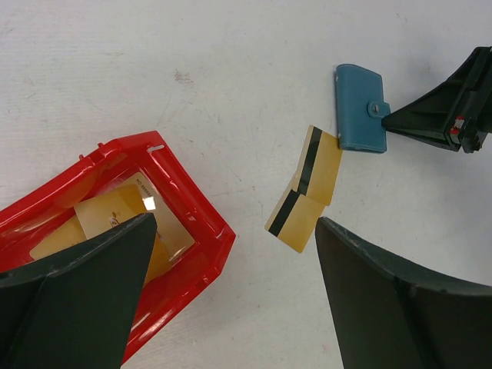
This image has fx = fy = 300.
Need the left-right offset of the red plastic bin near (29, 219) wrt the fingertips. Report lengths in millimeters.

136 millimeters to the left.

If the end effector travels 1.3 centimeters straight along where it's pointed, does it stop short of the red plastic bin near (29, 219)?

Yes.

